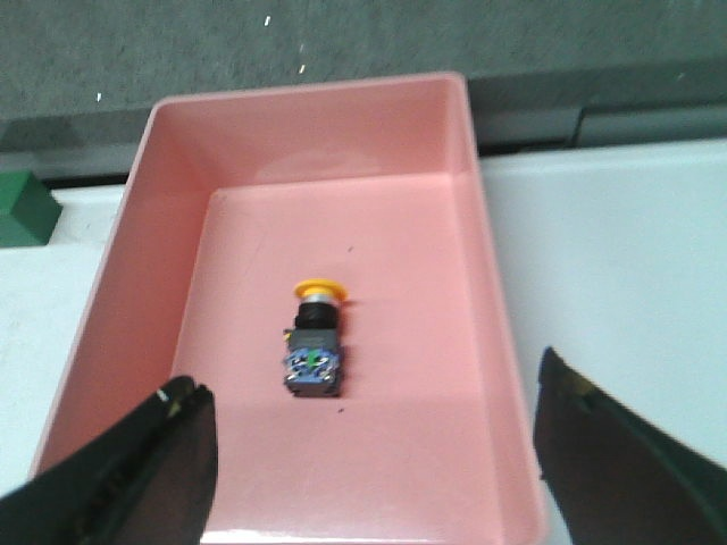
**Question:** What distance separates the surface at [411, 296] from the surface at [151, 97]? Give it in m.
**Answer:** 0.26

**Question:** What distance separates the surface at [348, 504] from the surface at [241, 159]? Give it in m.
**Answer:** 0.29

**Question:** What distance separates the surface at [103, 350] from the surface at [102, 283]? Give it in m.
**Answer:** 0.04

